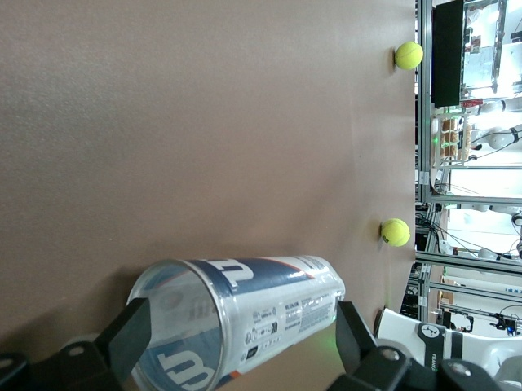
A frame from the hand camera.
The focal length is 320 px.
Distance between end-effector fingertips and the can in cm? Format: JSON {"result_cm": 1.6}
